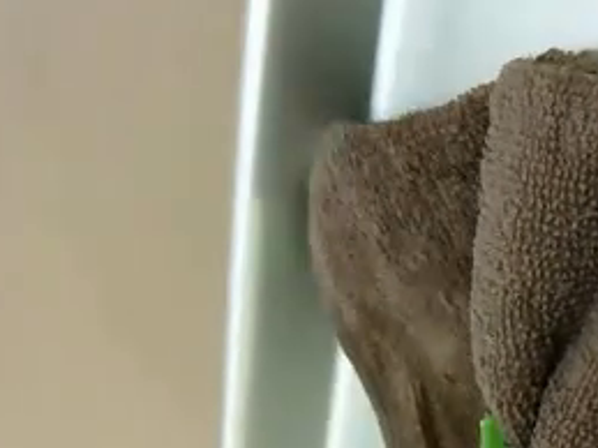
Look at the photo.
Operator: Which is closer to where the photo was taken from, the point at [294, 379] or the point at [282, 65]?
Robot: The point at [282, 65]
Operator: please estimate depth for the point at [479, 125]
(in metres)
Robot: 0.142 m
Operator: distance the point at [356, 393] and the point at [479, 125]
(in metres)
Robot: 0.093 m
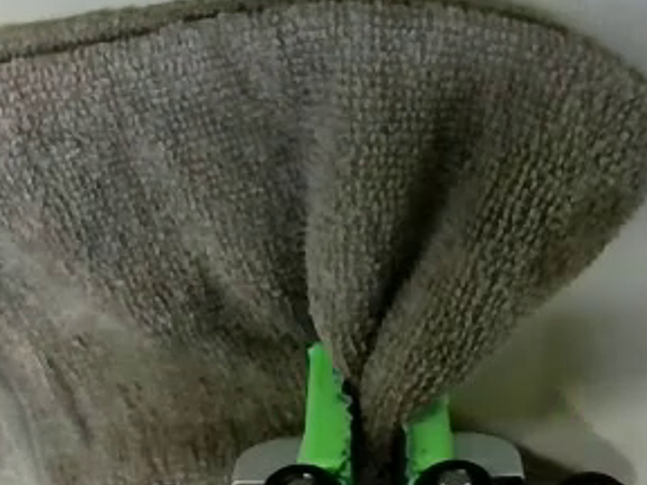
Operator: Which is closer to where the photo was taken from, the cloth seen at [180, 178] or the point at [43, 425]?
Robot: The cloth seen at [180, 178]
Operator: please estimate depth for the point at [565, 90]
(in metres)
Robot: 0.125 m
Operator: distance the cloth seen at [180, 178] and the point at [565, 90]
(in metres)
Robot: 0.065 m
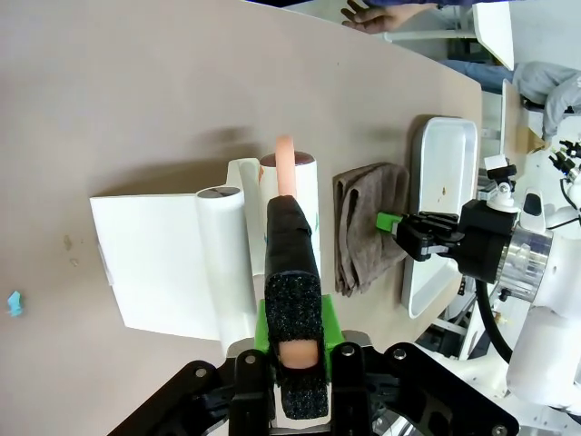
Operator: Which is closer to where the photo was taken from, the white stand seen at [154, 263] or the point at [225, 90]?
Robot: The white stand seen at [154, 263]
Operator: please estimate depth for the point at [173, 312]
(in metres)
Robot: 0.208 m
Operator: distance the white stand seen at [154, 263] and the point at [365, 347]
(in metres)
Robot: 0.144 m
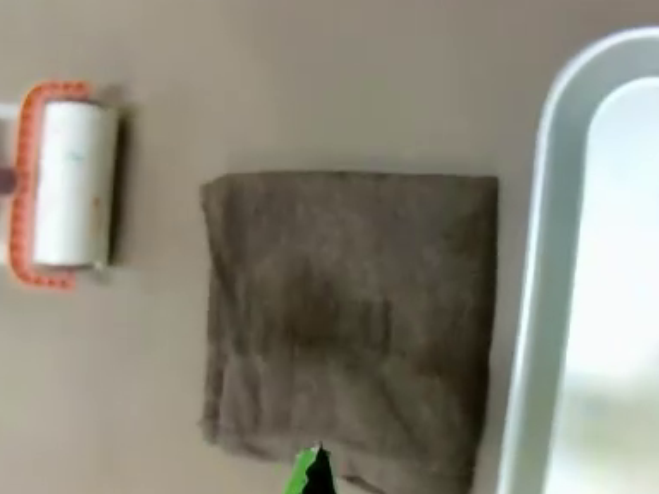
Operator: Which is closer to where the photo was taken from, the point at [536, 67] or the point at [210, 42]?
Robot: The point at [536, 67]
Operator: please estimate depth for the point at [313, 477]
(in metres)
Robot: 0.122 m
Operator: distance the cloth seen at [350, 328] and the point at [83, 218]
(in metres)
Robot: 0.193 m
